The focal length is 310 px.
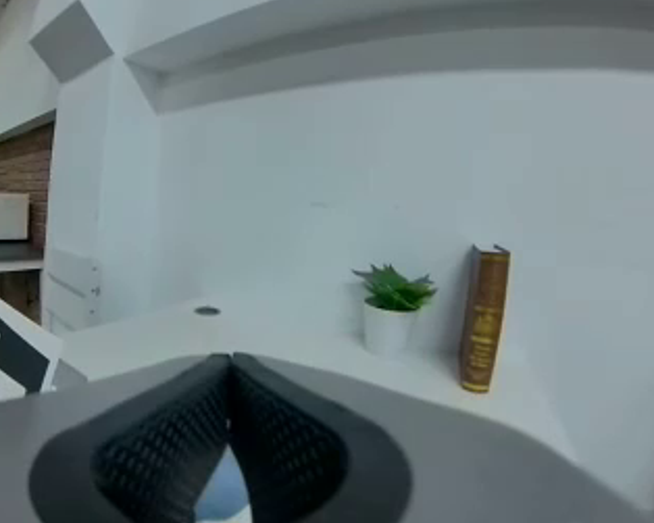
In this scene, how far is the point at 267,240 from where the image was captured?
78.7 cm

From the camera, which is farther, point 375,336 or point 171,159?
point 171,159

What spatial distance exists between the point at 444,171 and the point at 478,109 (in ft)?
0.479

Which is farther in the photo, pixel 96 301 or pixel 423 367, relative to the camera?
pixel 96 301

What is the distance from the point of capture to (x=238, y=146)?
78.2 cm

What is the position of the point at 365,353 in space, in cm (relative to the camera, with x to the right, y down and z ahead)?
(8.0, 18.2, 65.6)

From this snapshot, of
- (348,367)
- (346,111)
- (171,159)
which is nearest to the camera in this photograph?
(348,367)

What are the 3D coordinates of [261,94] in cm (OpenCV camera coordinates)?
(-15.5, -43.7, 74.2)

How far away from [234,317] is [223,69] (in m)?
0.698

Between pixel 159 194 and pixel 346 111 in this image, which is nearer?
pixel 346 111

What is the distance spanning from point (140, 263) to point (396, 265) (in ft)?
2.497

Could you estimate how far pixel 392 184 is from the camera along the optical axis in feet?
2.230

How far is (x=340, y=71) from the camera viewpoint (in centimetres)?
67.4

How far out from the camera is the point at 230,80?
30.08 inches

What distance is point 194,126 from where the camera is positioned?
2.690ft

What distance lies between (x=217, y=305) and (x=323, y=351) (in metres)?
0.336

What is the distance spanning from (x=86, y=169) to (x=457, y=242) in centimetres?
101.7

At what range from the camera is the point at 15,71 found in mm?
1069

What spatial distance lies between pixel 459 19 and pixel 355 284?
628 millimetres

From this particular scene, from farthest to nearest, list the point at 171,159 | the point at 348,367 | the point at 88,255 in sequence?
the point at 171,159 > the point at 88,255 > the point at 348,367

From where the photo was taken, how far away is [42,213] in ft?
3.953

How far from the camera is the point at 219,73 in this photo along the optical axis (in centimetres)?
77.2

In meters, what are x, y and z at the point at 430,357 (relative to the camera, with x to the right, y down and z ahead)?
(0.207, 0.190, 0.651)
